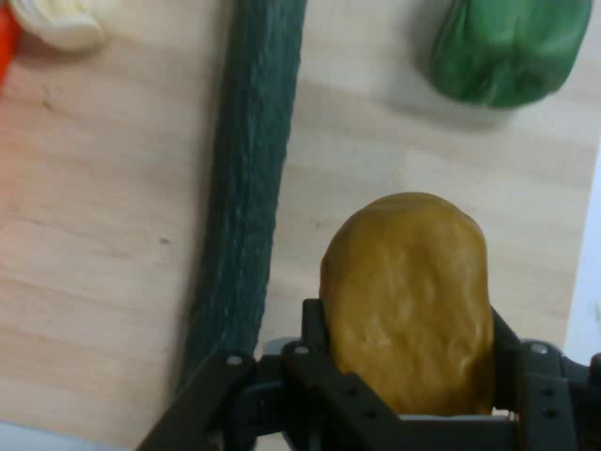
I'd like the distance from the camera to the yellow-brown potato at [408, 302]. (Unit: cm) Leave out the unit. 15
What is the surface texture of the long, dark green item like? It has a bumpy, slightly ridged skin.
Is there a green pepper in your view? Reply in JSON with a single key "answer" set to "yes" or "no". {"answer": "yes"}
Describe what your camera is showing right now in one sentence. A black gripper is around a yellow-brown, potato-like object above a light wooden surface, with a long cucumber, a green pepper, and partly visible white and red items near the edge.
